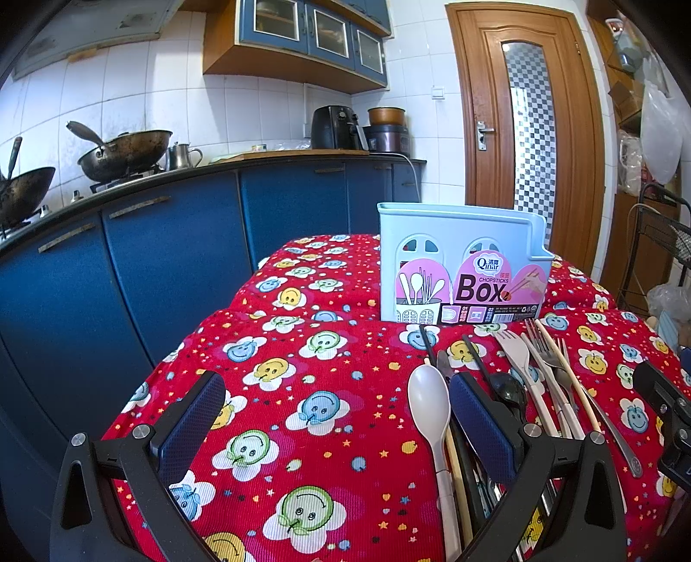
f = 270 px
the black spoon located at (x=508, y=387) distance from viewpoint:
151 millimeters
the red smiley tablecloth located at (x=302, y=381) camera range:
190 millimeters
the white spoon located at (x=430, y=411) distance from lens:
147 millimeters
